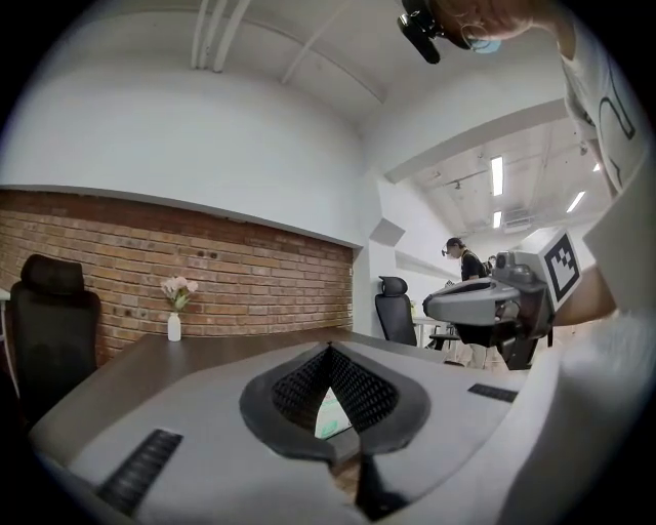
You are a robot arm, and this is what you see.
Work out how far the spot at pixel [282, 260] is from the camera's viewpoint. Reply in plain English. 1024 mm, roughly.
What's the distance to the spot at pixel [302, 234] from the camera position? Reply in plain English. It's roughly 1085 mm from the lens.
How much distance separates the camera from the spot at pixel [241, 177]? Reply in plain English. Estimated at 795 mm.
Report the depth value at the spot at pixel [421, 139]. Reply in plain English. I'd estimate 1053 mm.
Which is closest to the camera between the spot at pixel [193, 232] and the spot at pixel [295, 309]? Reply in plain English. The nearer one is the spot at pixel [193, 232].
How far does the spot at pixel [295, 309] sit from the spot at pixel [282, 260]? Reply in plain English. Roughly 343 mm in a straight line.
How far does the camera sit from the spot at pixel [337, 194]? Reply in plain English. Somewhere near 1273 mm.
